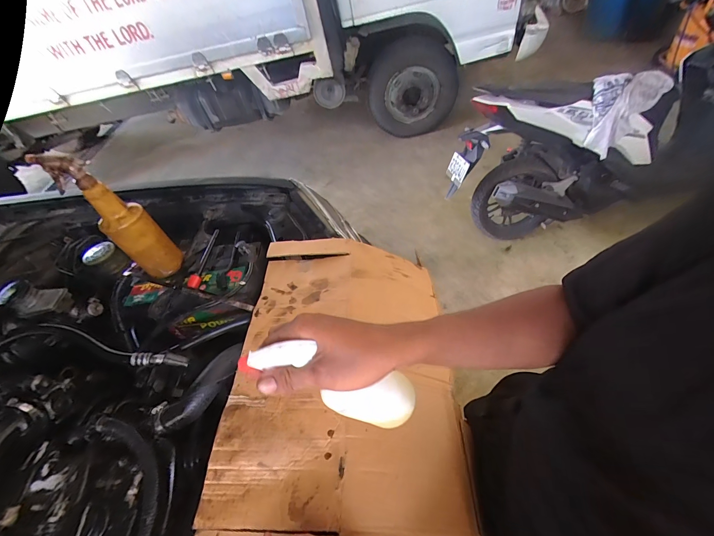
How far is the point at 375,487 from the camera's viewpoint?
1.435 ft

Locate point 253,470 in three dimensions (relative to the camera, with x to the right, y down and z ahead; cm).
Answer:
(-14.9, 29.0, 44.9)

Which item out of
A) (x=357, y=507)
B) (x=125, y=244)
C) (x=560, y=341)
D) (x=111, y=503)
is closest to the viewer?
(x=560, y=341)

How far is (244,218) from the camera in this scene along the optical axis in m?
0.886

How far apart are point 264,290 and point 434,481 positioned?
468mm

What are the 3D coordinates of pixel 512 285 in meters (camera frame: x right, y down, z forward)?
(0.883, 0.098, 1.784)

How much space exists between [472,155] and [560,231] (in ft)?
2.667

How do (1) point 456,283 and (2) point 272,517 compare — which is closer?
(2) point 272,517

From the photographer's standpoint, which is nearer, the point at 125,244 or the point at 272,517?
the point at 272,517

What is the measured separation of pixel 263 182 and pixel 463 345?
72.6cm

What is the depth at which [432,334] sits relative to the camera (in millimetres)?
307

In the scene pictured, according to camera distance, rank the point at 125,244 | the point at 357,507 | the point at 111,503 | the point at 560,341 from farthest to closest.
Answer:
1. the point at 125,244
2. the point at 111,503
3. the point at 357,507
4. the point at 560,341

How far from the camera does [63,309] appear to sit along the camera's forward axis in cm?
75.6

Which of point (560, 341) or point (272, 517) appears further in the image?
point (272, 517)

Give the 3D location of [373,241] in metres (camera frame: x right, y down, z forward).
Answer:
(0.118, -0.191, 2.259)

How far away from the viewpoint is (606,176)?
5.605 ft

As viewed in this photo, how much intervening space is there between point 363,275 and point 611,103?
1.744 meters

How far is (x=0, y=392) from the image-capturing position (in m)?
0.640

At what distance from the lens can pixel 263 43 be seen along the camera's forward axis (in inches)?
91.27

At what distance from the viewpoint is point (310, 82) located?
2518 mm

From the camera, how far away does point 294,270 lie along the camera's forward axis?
698 mm

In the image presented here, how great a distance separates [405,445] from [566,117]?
1.847 m

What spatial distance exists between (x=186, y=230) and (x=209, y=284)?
37.1 centimetres
